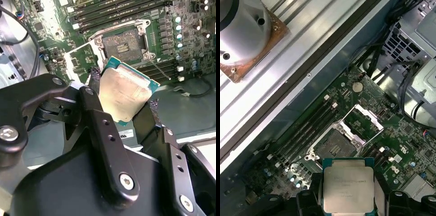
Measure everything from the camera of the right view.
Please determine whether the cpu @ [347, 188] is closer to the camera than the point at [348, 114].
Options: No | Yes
Yes
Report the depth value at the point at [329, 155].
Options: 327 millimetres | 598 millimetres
327 millimetres
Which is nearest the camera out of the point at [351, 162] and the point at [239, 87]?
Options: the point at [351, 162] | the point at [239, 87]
the point at [351, 162]
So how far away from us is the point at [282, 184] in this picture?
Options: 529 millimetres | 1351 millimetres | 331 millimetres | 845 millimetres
331 millimetres
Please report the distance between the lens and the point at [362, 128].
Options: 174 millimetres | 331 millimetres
331 millimetres
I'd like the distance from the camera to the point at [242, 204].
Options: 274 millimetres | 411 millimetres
274 millimetres
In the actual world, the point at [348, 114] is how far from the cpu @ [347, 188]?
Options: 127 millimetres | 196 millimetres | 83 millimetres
196 millimetres
